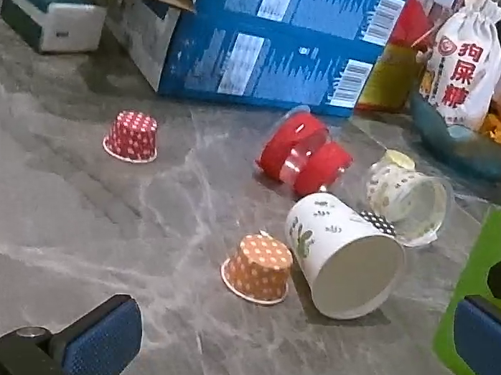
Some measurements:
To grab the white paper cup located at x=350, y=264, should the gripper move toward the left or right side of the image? right
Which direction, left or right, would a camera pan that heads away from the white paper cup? left
